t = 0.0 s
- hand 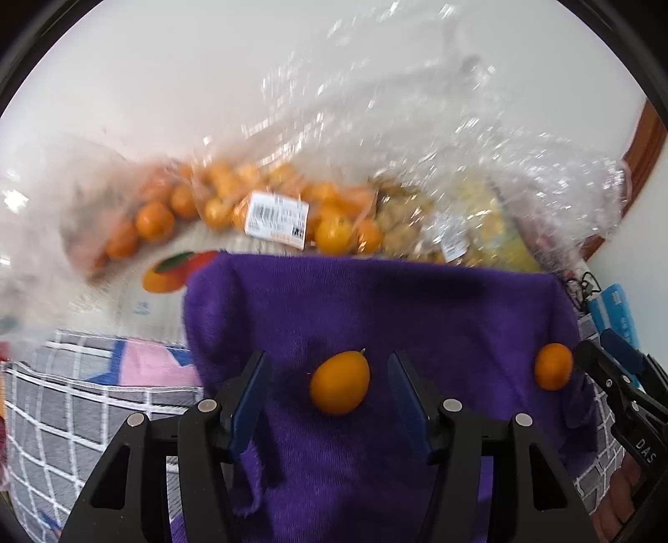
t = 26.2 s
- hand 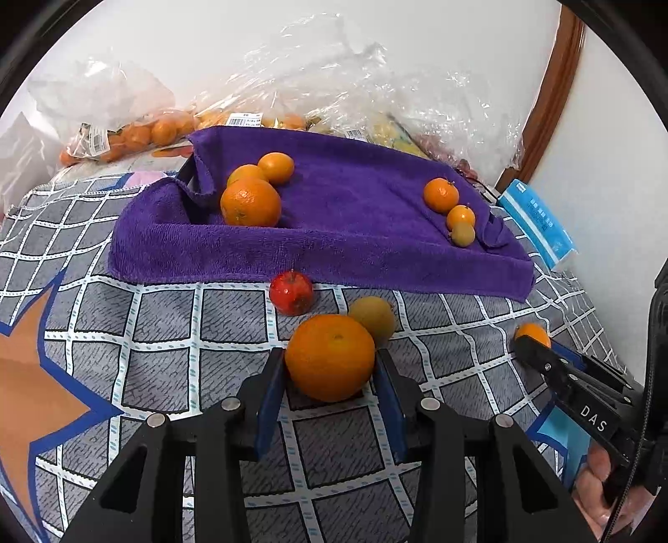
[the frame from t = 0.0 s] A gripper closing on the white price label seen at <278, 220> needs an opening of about 38 mm.
